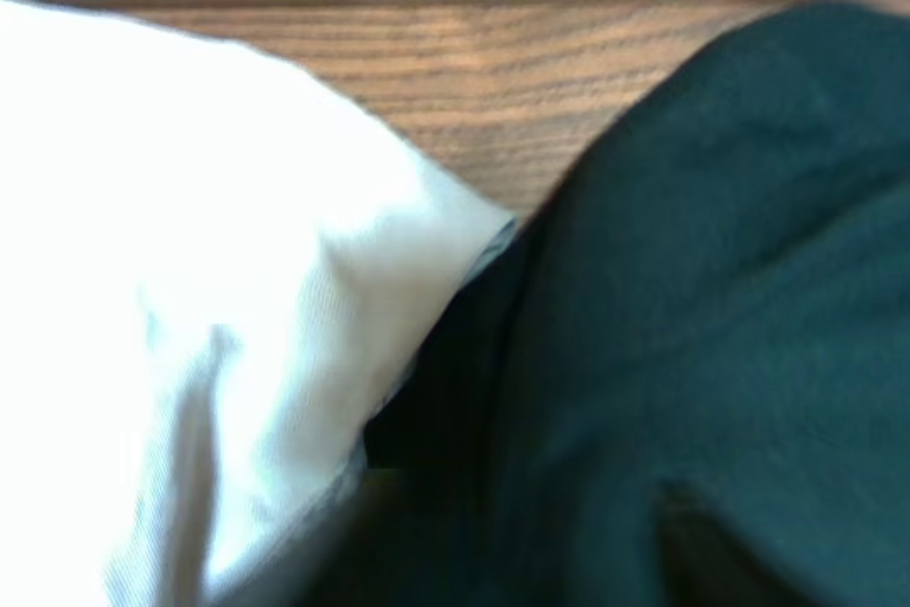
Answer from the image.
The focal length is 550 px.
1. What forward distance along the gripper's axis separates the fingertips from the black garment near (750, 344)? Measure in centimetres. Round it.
Roughly 7 centimetres.
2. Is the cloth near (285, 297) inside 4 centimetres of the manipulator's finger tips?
no
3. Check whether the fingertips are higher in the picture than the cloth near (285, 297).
No.
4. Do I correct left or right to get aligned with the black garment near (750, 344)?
Right.
